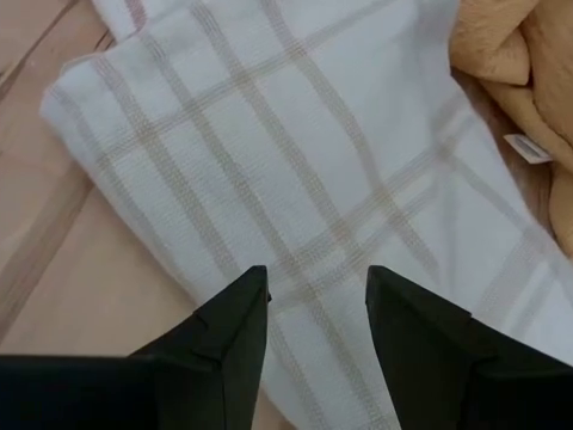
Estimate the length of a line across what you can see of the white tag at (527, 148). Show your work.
Actual size ≈ 2.5 cm
Opposite edges: (511, 133), (542, 162)
Size in the image = √((542 - 511)² + (162 - 133)²) = 42 px
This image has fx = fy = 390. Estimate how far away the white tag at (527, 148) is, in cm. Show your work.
Depth = focal length · actual size / size in the image = 390 · 2.5 / 42 = 23.2 cm
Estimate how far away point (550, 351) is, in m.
0.15
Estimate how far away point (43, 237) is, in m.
0.15
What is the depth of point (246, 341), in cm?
7.3
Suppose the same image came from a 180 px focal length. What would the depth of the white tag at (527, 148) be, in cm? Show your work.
Depth = focal length · actual size / size in the image = 180 · 2.5 / 42 = 10.7 cm
